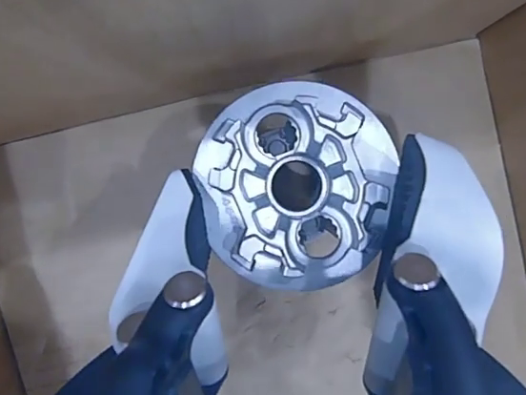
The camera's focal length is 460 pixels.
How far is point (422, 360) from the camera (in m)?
0.08
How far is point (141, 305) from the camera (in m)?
0.09
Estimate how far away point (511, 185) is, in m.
0.19
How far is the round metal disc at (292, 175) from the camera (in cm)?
11.8
